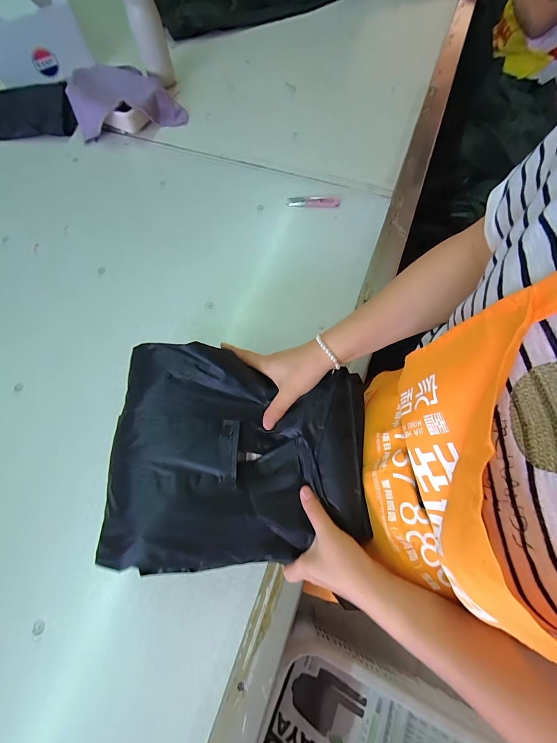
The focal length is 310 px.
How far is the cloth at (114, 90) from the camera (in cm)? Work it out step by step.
Endpoints: (77, 124), (182, 105)
Physical size: about 24.8 cm
Size in pixels = sqrt((182 - 77)^2 + (124 - 105)^2) = 107 px
Depth = focal length * physical size / size in pixels = 310 * 24.8 / 107 = 71.9 cm
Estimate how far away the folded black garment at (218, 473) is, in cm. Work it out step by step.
Endpoints: (109, 458), (362, 458)
Physical size: about 29.2 cm
Size in pixels = 362 - 109 = 253 px
Depth = focal length * physical size / size in pixels = 310 * 29.2 / 253 = 35.8 cm
